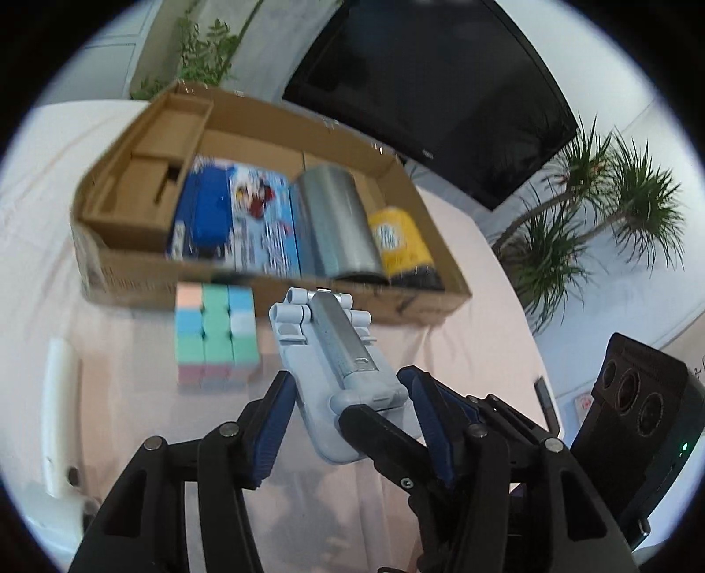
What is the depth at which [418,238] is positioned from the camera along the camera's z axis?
1.068ft

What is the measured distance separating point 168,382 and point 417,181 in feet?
4.188

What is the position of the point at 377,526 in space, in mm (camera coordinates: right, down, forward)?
(23, 221, 199)

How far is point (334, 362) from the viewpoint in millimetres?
146

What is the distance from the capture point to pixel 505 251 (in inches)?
53.74

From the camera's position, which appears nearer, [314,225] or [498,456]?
[498,456]

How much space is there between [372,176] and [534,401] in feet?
2.102

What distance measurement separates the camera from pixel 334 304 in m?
0.174

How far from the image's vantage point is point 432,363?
0.365m

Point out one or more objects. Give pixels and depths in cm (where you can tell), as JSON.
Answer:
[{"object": "cardboard box", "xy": [264, 289], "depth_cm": 21.2}, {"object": "grey folding phone stand", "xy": [334, 366], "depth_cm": 14.5}, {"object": "pastel puzzle cube", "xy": [215, 336], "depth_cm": 16.6}, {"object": "white cylinder", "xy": [60, 414]}, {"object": "picture booklet", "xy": [264, 229], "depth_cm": 26.5}, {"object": "yellow can", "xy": [400, 240], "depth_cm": 31.2}]

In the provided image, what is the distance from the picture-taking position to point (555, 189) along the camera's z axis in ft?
3.520

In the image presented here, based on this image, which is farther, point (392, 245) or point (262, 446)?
point (392, 245)

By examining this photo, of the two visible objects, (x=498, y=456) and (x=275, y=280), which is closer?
(x=498, y=456)

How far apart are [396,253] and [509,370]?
0.397 meters

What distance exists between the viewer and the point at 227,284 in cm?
19.1

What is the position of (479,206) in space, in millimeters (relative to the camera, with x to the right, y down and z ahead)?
(726, -566, 1389)

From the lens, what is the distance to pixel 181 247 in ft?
0.575

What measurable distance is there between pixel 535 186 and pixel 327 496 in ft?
5.312
